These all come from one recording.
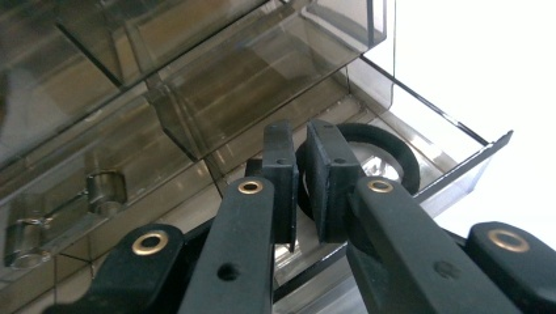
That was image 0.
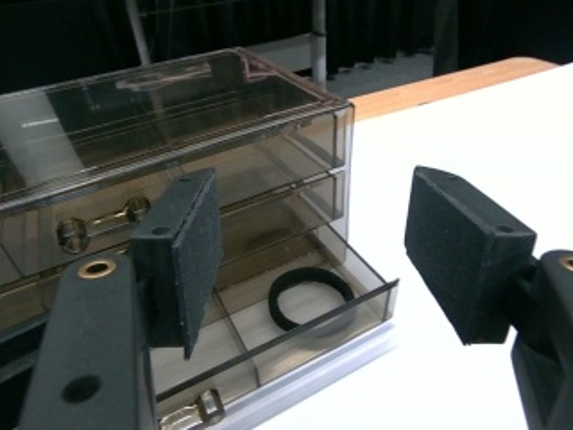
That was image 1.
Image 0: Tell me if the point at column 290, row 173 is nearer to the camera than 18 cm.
yes
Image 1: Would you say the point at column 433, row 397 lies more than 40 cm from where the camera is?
no
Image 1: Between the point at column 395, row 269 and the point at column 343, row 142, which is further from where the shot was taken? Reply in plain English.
Comparing the point at column 343, row 142 with the point at column 395, row 269, the object at greater depth is the point at column 395, row 269.
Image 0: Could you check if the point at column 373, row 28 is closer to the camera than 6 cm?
no
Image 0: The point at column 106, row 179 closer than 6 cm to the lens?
no
